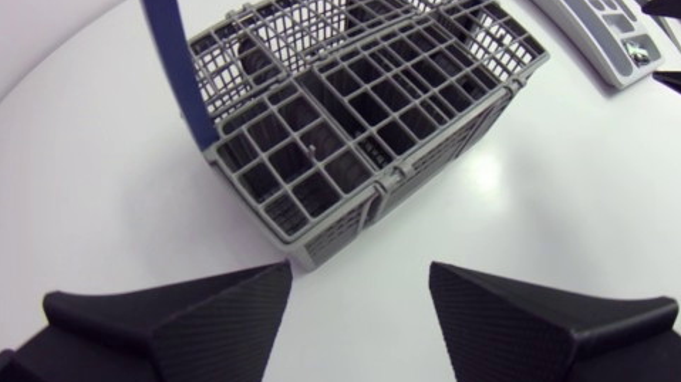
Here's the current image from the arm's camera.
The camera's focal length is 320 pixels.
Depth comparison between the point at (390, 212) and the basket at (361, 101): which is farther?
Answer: The point at (390, 212) is farther.
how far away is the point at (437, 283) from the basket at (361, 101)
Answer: My estimate is 10.0 centimetres.
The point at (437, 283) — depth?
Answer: Looks like 9.9 centimetres.
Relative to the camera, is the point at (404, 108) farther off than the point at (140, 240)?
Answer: no
